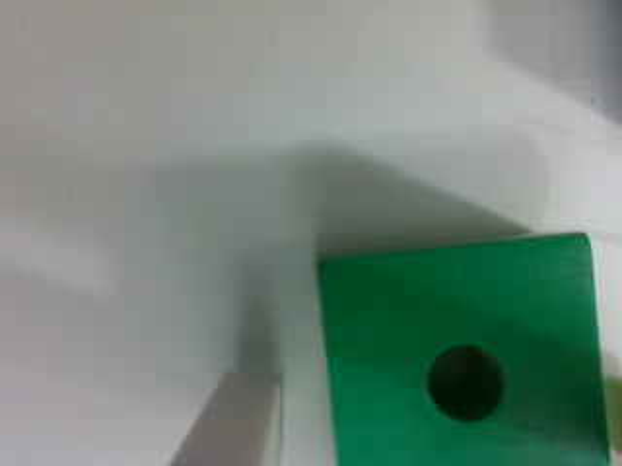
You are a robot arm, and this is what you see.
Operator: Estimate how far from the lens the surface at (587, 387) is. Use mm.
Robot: around 130 millimetres
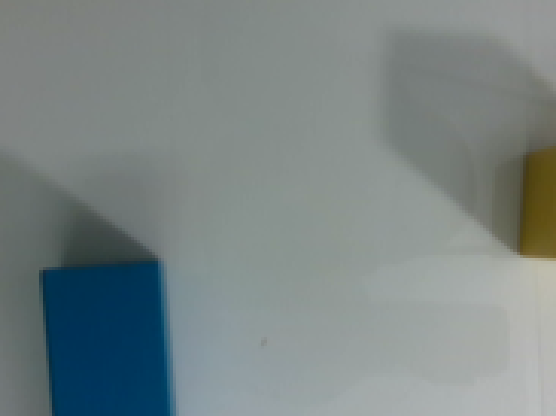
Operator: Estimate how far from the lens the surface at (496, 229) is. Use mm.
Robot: around 252 millimetres
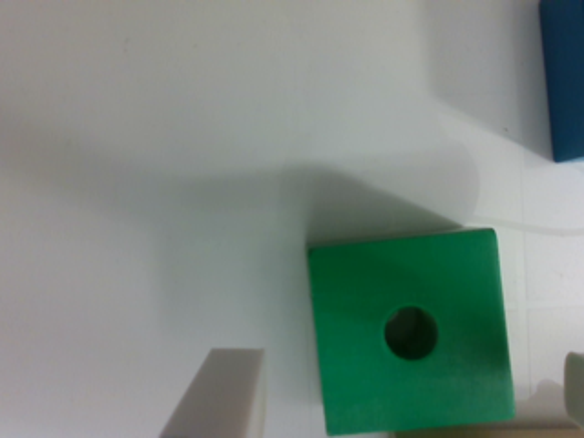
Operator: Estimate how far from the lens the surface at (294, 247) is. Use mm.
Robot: around 206 millimetres
